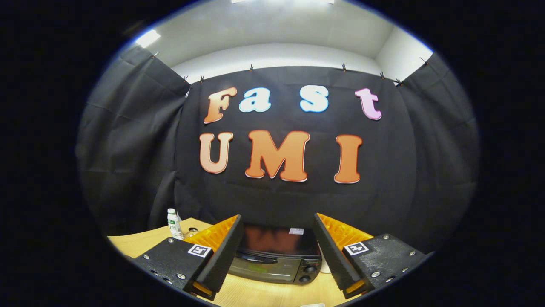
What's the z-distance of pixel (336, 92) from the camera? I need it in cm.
71.3 centimetres
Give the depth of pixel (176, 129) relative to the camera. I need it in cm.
86.8 centimetres
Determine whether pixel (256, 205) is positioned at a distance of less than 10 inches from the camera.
no
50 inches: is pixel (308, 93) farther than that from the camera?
no
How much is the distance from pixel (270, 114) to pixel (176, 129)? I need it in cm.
75.6 centimetres
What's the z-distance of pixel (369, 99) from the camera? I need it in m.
0.668 metres
